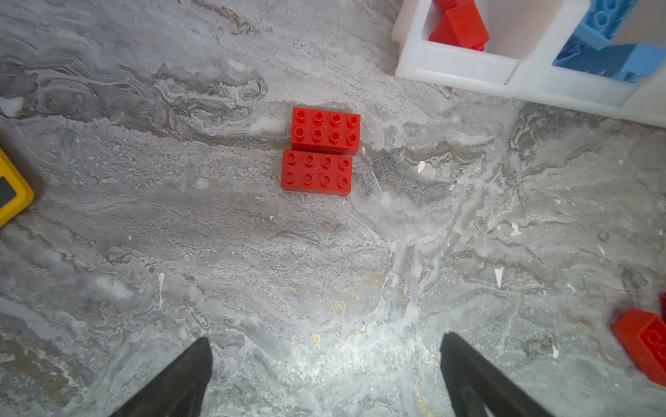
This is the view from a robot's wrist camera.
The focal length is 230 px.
If we keep only the pixel columns to the right of the blue lego at (597, 63)'s center, is the red lego at (327, 132)'s center kept? Answer in JSON.
=> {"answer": "no"}
If the image were rotated by 180 degrees, would the blue lego at (597, 63) lie to the right or left of the red lego at (327, 132)? Answer in JSON.
=> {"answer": "left"}
